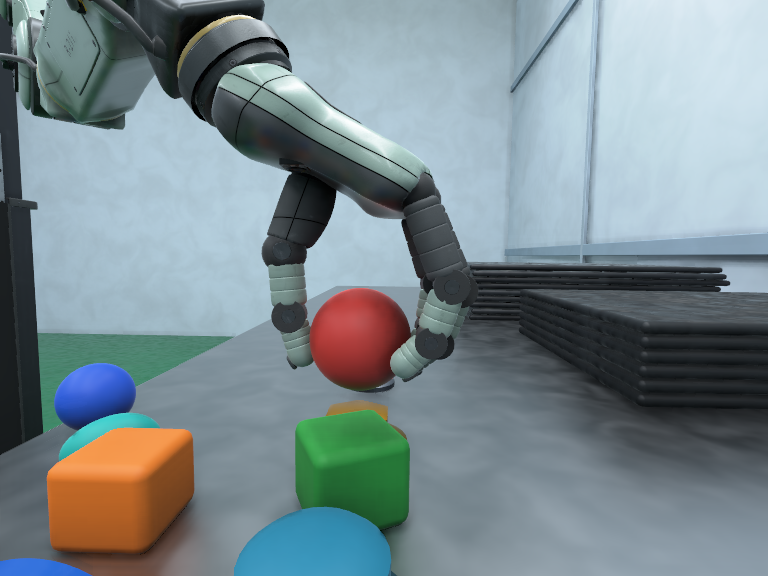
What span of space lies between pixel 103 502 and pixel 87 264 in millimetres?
5930

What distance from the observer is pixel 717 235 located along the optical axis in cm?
166.7

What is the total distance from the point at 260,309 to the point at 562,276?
4357 mm

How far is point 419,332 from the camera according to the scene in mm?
217

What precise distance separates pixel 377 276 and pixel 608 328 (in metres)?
4.34

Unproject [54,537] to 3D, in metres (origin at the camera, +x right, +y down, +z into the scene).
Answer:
(-0.193, 0.146, 0.234)

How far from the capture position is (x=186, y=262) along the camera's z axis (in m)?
4.93

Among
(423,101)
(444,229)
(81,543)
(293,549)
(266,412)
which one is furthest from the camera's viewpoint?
(423,101)

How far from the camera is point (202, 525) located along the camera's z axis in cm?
26.4

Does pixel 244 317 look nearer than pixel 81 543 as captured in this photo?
No

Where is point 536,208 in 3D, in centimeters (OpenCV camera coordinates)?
(146.7, -76.5, 382.7)

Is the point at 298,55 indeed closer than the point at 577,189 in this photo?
No

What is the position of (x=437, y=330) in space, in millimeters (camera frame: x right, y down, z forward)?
(29, 23, 215)

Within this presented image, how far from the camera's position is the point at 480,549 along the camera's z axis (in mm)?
246

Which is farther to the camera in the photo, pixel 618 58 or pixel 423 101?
pixel 423 101

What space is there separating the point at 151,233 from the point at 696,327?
18.200 feet

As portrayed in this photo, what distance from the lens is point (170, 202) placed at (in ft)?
16.00

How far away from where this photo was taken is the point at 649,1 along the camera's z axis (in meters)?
2.14

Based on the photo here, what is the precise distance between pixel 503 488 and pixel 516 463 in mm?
44

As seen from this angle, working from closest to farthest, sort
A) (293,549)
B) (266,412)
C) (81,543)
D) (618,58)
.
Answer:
(293,549), (81,543), (266,412), (618,58)

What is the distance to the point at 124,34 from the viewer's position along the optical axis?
0.26 m

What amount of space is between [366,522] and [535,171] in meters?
4.16

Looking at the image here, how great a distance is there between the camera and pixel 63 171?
16.029ft
